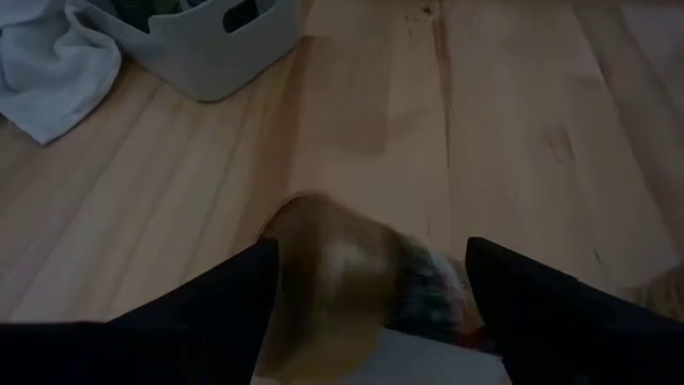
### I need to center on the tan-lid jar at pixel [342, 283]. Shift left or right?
Confirmed: left.

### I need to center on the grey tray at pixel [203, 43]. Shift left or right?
Confirmed: left.

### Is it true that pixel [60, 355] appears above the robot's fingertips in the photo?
No.

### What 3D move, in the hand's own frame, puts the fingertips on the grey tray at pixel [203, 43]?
You'd move 118 mm to the left, 75 mm up and 187 mm forward.

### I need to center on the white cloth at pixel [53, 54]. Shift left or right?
Confirmed: left.

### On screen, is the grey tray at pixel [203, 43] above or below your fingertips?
The grey tray at pixel [203, 43] appears above the fingertips in the 2D image.

